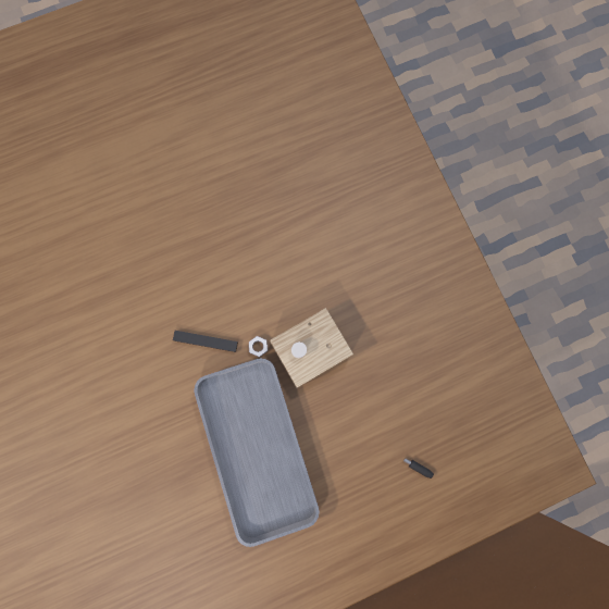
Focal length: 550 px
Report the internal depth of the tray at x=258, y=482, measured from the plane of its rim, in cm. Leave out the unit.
3.0
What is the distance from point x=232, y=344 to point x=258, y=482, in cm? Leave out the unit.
20.0
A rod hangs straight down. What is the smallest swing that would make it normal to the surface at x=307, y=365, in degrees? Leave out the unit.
0
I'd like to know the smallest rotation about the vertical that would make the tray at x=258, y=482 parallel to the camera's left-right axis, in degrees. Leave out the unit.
72
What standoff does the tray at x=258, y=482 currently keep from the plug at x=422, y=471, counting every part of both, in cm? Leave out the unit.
13.7
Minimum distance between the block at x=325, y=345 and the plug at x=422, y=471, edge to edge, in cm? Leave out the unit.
16.6
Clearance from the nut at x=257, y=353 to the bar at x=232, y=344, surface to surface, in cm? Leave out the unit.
1.7
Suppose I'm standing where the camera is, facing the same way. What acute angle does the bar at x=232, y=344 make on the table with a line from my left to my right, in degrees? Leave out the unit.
10
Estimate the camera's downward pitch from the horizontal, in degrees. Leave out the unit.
81
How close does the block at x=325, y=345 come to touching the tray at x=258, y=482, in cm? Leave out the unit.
1.4
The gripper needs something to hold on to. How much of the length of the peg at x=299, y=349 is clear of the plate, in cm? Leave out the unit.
2.1
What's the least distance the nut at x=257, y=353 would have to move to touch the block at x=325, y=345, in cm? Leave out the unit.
0.6
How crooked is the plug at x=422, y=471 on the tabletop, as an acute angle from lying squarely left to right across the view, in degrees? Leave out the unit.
30
